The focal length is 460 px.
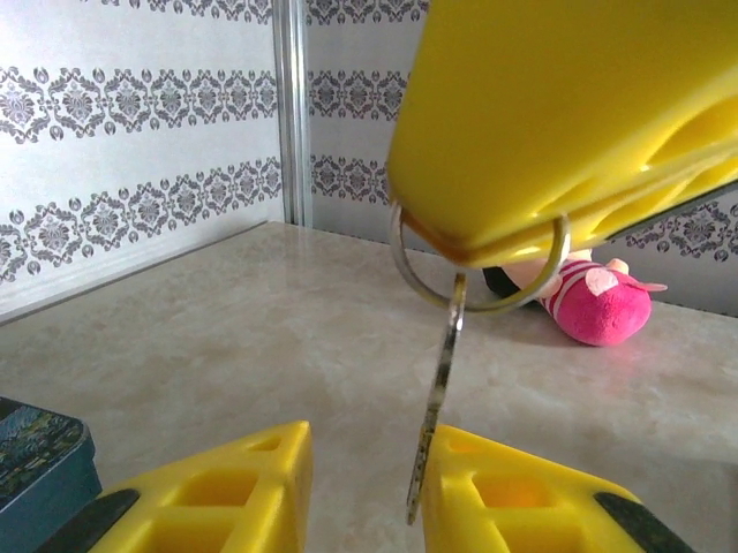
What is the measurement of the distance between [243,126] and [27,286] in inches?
14.73

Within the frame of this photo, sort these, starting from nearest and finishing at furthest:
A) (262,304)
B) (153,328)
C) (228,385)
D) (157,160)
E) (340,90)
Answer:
(228,385), (153,328), (262,304), (157,160), (340,90)

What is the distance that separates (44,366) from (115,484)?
172 mm

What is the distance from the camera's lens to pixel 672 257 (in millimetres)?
560

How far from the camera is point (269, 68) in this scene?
0.720 m

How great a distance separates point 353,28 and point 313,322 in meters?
0.470

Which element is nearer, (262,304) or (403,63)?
(262,304)

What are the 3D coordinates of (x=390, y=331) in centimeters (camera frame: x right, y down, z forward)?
(2.9, 5.1, 45.5)

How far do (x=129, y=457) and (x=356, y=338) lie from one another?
8.51 inches

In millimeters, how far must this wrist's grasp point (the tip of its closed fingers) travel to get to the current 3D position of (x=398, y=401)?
272

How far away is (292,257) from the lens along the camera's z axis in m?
0.630

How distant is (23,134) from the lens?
0.452m

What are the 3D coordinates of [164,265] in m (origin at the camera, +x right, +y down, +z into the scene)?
(-0.259, -0.019, 0.595)

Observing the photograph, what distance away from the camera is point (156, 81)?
1.841ft

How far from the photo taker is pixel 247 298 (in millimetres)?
516

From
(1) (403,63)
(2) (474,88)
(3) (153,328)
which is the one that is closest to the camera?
(2) (474,88)

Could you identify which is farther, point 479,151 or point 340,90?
point 340,90

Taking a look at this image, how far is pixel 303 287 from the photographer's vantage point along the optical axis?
54.4 cm

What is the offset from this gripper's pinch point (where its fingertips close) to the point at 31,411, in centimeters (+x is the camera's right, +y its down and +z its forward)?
(-17.0, 3.3, 13.7)

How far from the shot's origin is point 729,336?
0.449 metres

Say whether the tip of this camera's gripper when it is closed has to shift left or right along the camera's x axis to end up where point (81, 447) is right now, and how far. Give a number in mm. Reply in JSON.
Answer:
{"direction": "left", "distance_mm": 134}

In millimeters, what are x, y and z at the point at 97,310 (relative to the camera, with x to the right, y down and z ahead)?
(-284, 32, 484)

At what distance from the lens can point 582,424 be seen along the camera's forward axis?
33.4 centimetres

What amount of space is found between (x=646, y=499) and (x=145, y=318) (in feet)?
1.490

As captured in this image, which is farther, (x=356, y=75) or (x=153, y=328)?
(x=356, y=75)

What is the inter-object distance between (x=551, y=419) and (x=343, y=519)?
0.576 feet

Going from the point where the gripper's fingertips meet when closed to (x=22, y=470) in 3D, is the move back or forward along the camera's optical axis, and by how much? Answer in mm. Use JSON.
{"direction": "forward", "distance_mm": 103}
